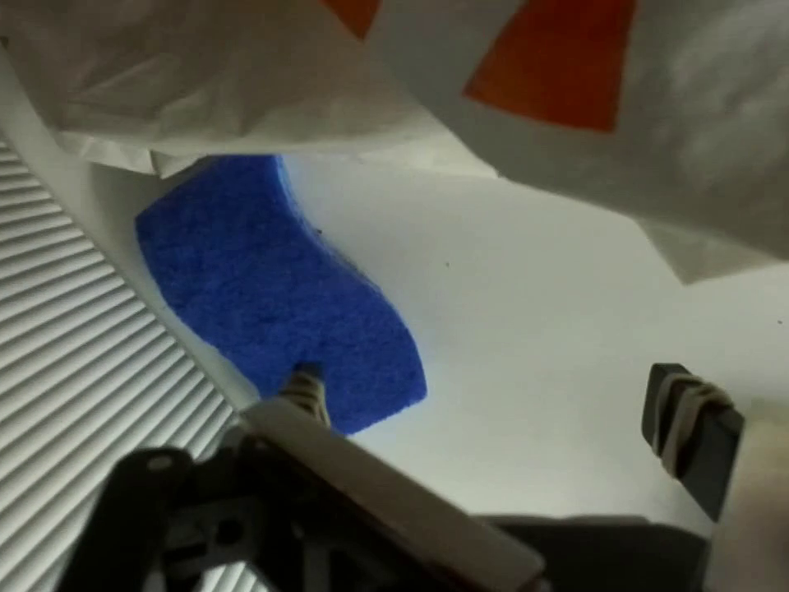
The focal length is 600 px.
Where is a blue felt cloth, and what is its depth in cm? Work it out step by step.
Location: (261, 289)
Opposite edges: (186, 182), (370, 424)
Span in pixels = sqrt((370 - 186)**2 + (424 - 182)**2) = 304 px
True span ~ 11.4 cm
Depth = focal length * true span / span in pixels = 600 * 11.4 / 304 = 22.5 cm
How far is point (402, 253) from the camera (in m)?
0.225
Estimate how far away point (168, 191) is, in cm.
21.7
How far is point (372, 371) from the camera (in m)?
0.233
